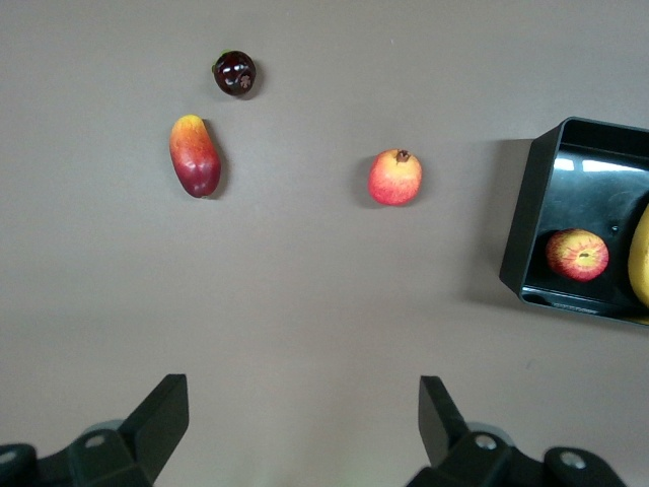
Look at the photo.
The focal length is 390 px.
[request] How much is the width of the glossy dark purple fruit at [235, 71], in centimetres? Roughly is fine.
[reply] roughly 6 cm
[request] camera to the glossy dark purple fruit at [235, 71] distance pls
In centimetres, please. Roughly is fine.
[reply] Roughly 55 cm from the viewpoint.
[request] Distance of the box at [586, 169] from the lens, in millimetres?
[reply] It's about 580 mm away.
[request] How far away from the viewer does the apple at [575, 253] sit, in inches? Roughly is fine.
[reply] The depth is 21 in.
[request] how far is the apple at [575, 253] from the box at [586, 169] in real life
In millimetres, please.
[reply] Close to 139 mm.
